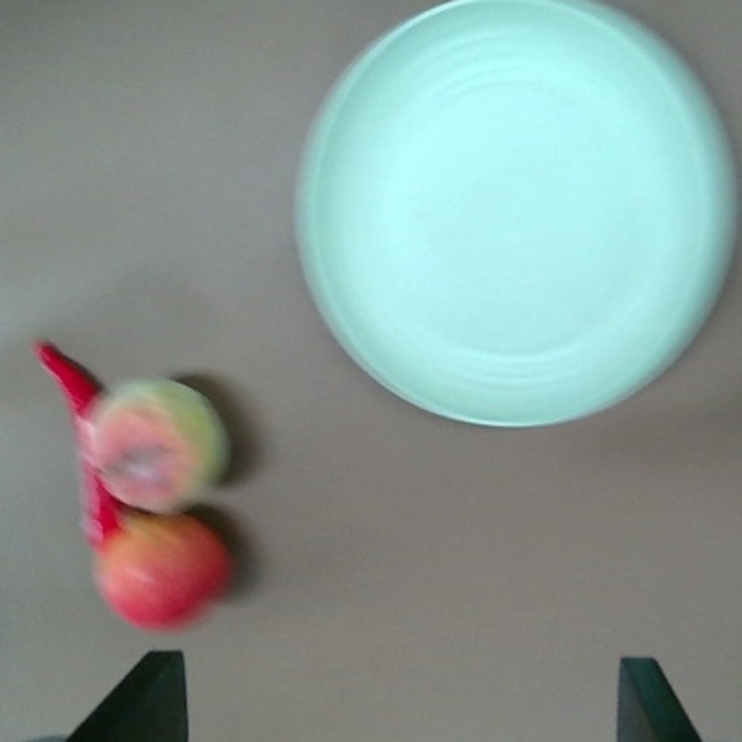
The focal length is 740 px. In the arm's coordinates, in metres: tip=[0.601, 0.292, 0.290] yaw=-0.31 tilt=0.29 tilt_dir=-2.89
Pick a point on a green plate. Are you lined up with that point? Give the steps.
Green plate: at (518, 195)
Going straight down, the gripper lands at: (551, 382)
Offset right in the image ≈ -0.022 m
Offset up in the image ≈ 0.103 m
Image right, in the arm's axes = (cos(yaw), sin(yaw)) = (cos(-0.31), sin(-0.31)) = (0.952, -0.305)
Image up, in the arm's axes = (-sin(yaw), cos(yaw)) = (0.305, 0.952)
Move = offset right * image right + offset up * image up = -0.022 * (0.952, -0.305) + 0.103 * (0.305, 0.952) = (0.010, 0.105) m
New position = tip + move = (0.601, 0.292) + (0.010, 0.105) = (0.611, 0.397) m
Length of the move = sqrt(0.010^2 + 0.105^2) = 0.105 m
Lined up (within 0.02 m)? 0.105 >= 0.02, so no
